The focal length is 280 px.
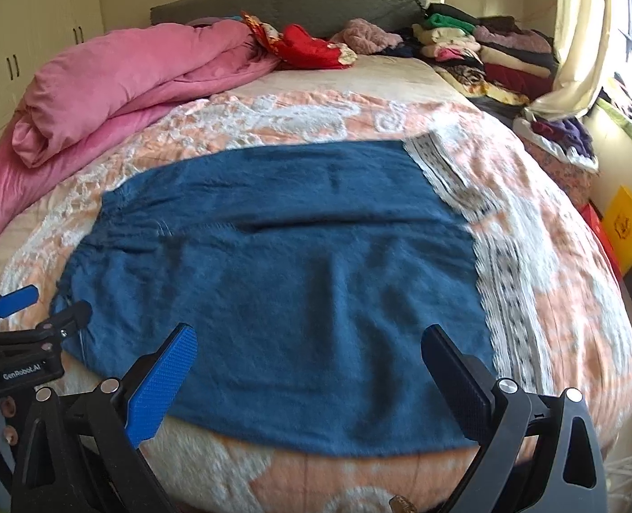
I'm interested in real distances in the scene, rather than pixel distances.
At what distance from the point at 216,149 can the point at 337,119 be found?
0.777 ft

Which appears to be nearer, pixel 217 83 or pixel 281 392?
pixel 281 392

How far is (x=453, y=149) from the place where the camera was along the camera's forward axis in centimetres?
42.2

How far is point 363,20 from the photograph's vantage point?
1.228m

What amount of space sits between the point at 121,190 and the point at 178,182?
0.097m

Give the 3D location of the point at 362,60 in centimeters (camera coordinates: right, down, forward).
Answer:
(23.7, -96.2, 109.7)

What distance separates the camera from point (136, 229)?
27.0cm

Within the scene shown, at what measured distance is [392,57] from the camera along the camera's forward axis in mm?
1193

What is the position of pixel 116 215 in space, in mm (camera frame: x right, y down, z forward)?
(-261, -53, 291)

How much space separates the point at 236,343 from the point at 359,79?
0.913m

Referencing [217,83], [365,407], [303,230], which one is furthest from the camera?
[217,83]

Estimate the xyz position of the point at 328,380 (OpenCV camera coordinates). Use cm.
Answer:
(0.9, 8.9, 18.4)

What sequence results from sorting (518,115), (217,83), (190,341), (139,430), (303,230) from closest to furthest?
1. (139,430)
2. (190,341)
3. (303,230)
4. (217,83)
5. (518,115)

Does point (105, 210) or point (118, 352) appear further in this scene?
point (105, 210)

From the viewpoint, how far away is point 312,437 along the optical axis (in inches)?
6.33

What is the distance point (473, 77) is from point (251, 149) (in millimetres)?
1477

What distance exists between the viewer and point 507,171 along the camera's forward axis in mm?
374

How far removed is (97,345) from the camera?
18.0 centimetres

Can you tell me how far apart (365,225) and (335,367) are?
0.471 feet

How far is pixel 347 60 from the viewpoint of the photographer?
0.914 m

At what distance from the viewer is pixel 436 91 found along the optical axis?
0.733 metres

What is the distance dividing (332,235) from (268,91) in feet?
2.067

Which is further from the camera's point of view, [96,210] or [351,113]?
[351,113]
